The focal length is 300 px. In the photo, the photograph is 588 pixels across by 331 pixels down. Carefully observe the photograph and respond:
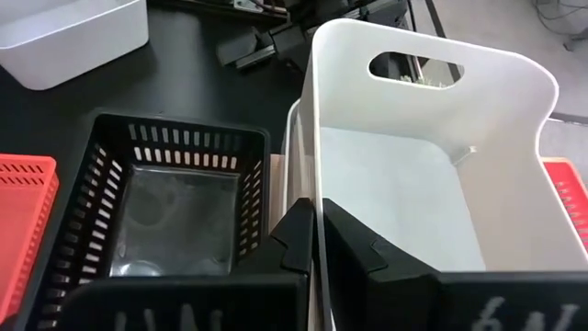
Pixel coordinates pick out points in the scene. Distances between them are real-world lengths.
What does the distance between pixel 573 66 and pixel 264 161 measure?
9.987 feet

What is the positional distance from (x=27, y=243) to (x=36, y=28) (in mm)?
331

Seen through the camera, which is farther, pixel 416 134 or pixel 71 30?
pixel 71 30

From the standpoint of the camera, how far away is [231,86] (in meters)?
0.461

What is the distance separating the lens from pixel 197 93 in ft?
1.450

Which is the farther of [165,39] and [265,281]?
[165,39]

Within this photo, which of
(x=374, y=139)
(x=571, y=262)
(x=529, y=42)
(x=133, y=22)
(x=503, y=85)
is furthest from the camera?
(x=529, y=42)

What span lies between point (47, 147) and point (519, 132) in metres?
0.469

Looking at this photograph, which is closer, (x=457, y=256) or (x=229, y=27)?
(x=457, y=256)

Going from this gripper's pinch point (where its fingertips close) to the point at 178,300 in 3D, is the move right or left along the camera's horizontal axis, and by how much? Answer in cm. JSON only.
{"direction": "left", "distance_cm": 2.4}

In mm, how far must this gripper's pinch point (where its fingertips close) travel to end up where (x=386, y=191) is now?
111

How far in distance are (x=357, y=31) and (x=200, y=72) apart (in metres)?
0.358

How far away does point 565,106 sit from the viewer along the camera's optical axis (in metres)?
2.000

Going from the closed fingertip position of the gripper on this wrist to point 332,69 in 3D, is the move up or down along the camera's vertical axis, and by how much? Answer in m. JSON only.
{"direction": "up", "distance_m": 0.074}

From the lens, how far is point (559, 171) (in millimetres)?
268

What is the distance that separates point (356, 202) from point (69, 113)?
388 mm

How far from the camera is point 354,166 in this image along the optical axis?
209mm

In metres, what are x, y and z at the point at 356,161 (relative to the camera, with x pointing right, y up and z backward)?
(0.045, 0.003, -0.212)

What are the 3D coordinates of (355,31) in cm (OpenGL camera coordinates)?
(3.2, 6.9, -15.5)

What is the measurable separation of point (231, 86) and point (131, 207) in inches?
11.35

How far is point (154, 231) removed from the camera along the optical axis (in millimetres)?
213

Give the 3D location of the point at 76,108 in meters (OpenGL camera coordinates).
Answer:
(-0.281, 0.073, -0.388)

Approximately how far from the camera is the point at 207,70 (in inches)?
18.27

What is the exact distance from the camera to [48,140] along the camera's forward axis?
36.2 cm

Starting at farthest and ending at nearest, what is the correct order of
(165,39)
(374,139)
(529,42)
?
(529,42) → (165,39) → (374,139)

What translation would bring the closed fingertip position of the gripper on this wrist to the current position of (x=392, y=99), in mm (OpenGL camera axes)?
(55, 61, -87)

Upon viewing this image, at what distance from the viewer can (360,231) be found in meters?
0.080
